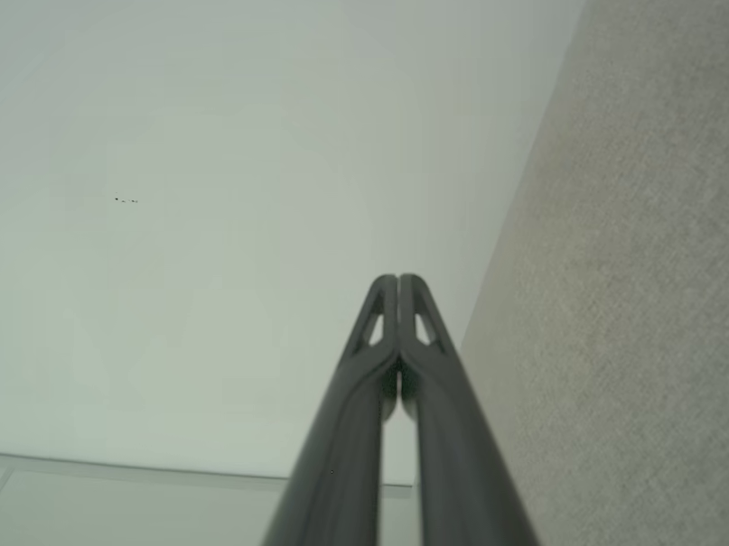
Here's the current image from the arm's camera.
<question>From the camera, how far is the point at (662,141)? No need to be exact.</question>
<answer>19 cm</answer>
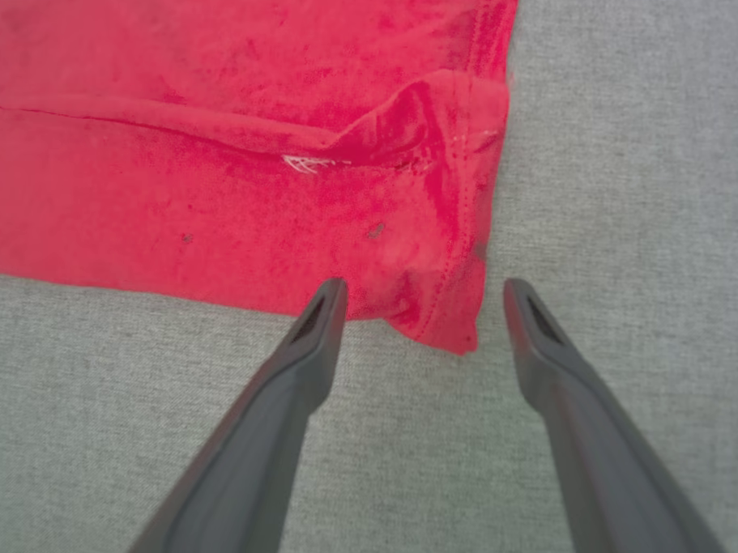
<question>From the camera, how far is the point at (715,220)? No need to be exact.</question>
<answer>13 cm</answer>
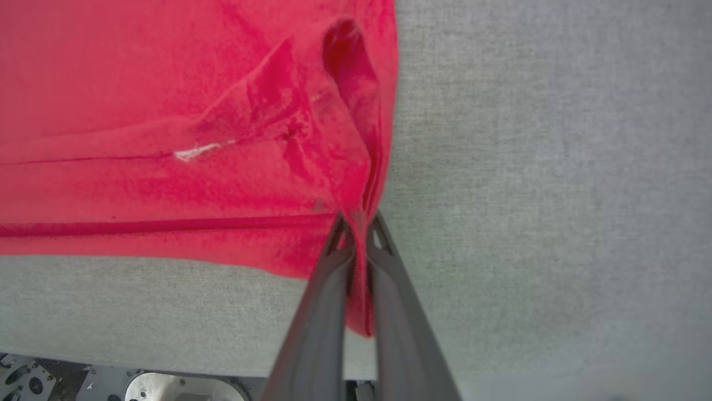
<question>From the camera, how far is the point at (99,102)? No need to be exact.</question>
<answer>12 cm</answer>
